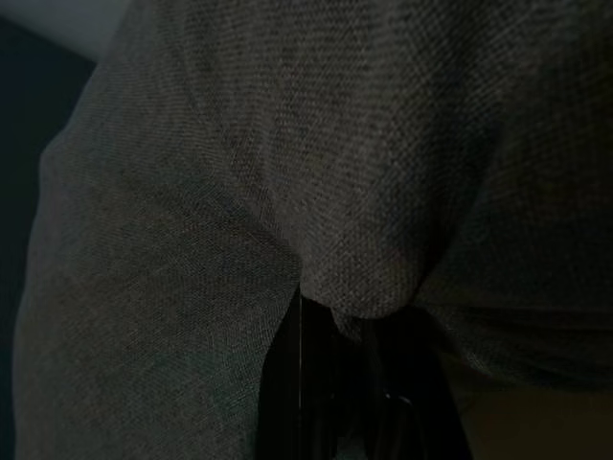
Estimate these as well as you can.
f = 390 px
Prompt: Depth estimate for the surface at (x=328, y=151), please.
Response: 6.3 cm

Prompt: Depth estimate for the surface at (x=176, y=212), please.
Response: 10.9 cm

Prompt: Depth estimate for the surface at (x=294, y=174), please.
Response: 6.9 cm

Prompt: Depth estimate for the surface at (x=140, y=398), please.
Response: 10.8 cm

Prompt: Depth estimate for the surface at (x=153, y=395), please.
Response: 10.6 cm

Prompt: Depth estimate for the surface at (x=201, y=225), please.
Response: 10.7 cm

